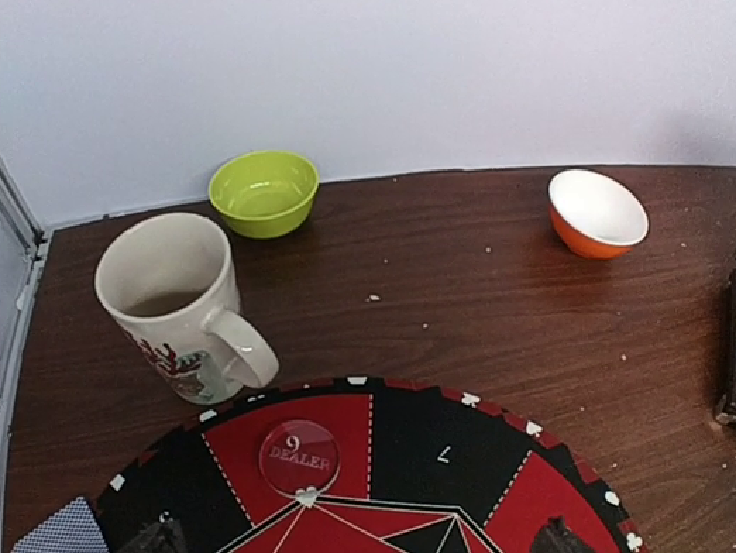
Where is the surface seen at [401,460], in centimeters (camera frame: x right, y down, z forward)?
(2.6, 14.0, 34.2)

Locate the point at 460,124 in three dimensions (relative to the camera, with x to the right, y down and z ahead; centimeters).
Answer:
(10.9, -18.0, 53.8)

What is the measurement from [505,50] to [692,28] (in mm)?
284

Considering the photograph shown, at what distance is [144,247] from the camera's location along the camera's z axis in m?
0.309

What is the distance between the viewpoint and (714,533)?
11.63 inches

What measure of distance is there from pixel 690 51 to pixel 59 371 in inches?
32.83

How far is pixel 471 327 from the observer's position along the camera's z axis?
426mm

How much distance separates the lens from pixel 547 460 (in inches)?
13.49

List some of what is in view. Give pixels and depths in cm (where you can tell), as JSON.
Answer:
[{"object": "orange bowl", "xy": [597, 212], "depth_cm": 50.2}, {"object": "white mug", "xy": [171, 304]}, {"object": "green bowl", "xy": [264, 191], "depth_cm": 50.7}, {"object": "clear dealer button", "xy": [299, 457]}]

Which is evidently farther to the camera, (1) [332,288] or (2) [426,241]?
(2) [426,241]

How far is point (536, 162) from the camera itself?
1.969 ft

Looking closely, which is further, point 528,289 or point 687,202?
point 687,202

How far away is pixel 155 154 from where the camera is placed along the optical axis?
0.482 m

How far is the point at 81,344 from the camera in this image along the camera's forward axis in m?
0.395

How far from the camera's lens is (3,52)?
34.2 centimetres

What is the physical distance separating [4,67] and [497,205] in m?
0.563

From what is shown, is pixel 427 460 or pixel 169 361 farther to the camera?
pixel 427 460

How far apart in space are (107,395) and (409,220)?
0.352 meters
